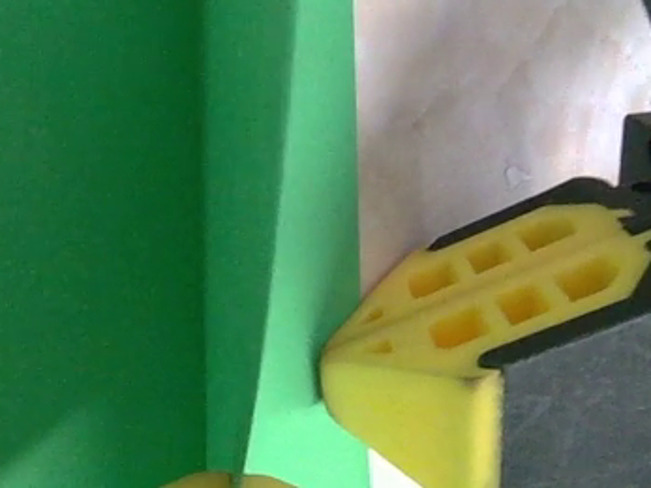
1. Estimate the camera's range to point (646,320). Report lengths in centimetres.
Approximately 12.0 centimetres
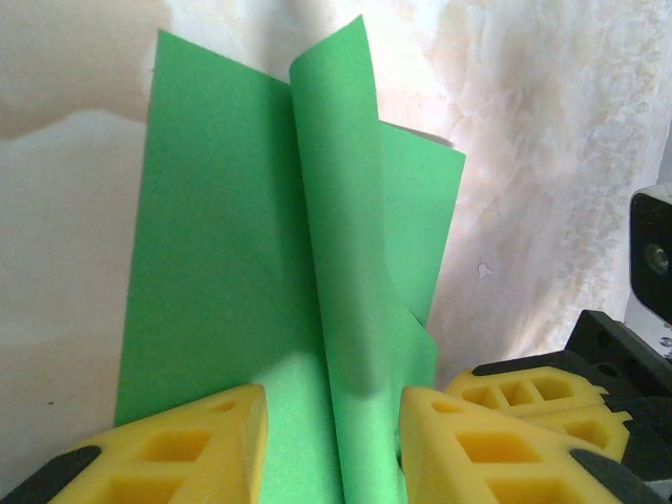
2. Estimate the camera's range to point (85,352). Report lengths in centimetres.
Approximately 6.7 centimetres
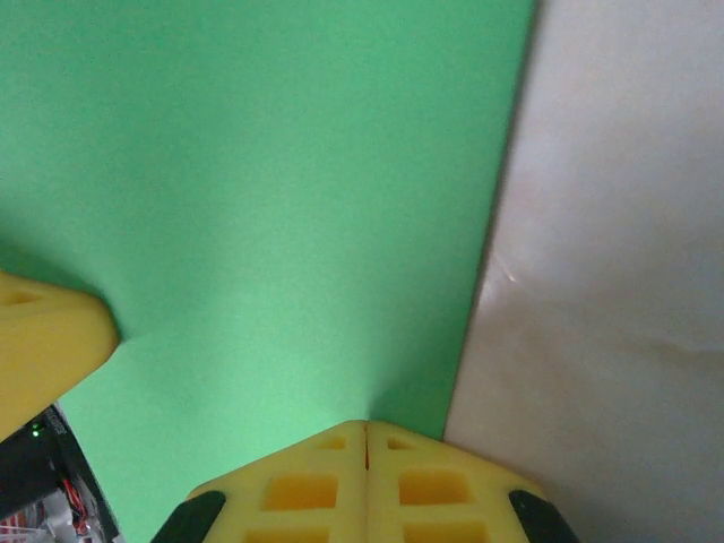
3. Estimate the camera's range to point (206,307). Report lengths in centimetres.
Approximately 11.2 centimetres
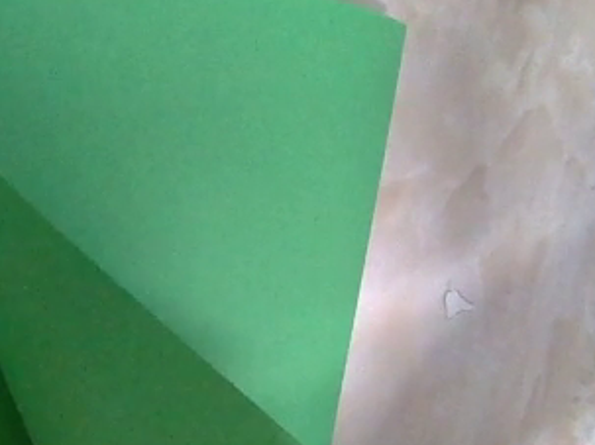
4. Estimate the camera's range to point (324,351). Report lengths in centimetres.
Approximately 13.4 centimetres
